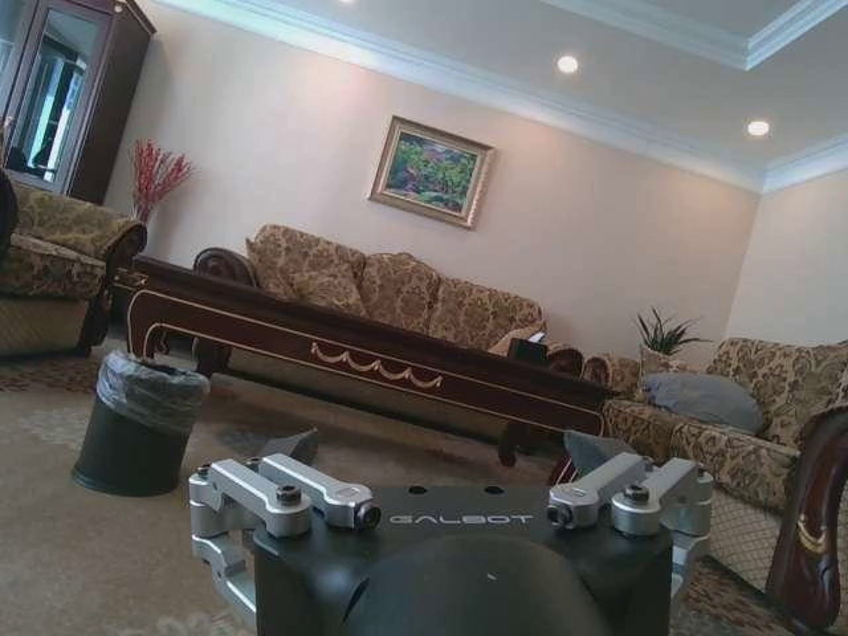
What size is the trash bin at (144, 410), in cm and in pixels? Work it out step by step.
Physical size: about 28.8 cm
Edges: (121, 494), (158, 365)
Apparent size = sqrt((158 - 121)^2 + (494 - 365)^2) = 134 px
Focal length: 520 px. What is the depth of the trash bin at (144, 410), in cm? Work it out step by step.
Distance = focal length * physical size / apparent size = 520 * 28.8 / 134 = 111.8 cm
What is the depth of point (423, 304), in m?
3.565
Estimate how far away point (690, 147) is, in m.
4.042
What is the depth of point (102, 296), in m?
2.283
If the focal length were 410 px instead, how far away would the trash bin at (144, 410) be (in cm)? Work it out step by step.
Distance = focal length * physical size / apparent size = 410 * 28.8 / 134 = 88.1 cm
